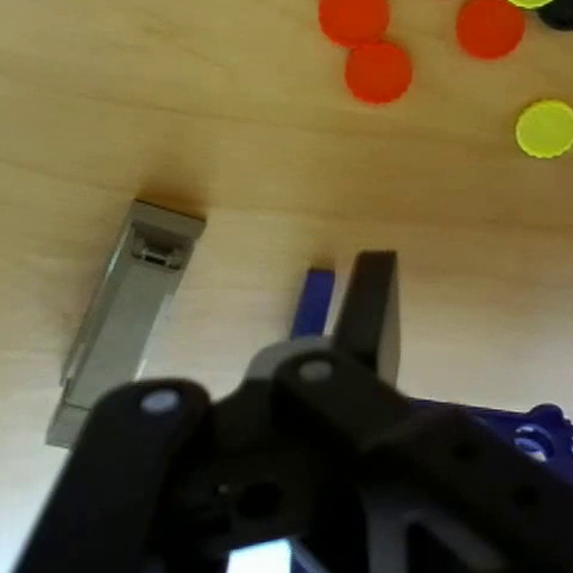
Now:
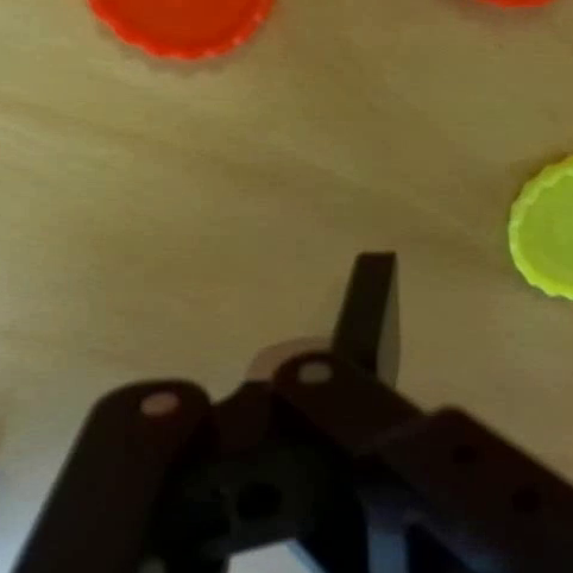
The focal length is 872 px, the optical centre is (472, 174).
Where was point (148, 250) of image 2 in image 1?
[382, 173]
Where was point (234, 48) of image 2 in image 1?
[402, 96]
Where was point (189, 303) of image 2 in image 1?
[400, 190]
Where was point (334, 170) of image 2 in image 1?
[445, 128]
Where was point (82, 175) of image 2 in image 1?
[354, 150]
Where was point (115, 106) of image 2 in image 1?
[362, 123]
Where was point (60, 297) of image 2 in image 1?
[352, 198]
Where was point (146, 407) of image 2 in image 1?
on the gripper
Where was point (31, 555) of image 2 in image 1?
on the gripper
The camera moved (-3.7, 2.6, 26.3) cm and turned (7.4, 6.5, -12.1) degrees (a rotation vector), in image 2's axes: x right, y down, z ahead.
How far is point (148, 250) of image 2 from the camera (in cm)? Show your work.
Same point in image 1: (382, 173)
Lens distortion: small
With the camera's turn undone = (382, 173) rotated by (-7.4, -6.5, 12.1) degrees = (270, 256)
Shift in x = 270 - 148 = 122 px
Pixels from centre = 270 - 472 = -202 px
Depth = (focal length · move right - pixels from centre · move ahead) / shift = (872 · (-3.7) - (-202) · 26.3) / 122 = (-3226.4 - (-5312.6)) / 122 = 2086.2 / 122 = 17.1 cm
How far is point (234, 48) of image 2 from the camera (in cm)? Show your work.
Same point in image 1: (402, 96)
Lens distortion: small
With the camera's turn undone = (402, 96) rotated by (-7.4, -6.5, 12.1) degrees = (309, 184)
Shift in y = 184 - 48 = 136 px
Pixels from centre = 184 - 174 = 10 px
Depth = (focal length · move down - pixels from centre · move ahead) / shift = (872 · 2.6 - 10 · 26.3) / 136 = (2267.2 - 263) / 136 = 2004.2 / 136 = 14.7 cm
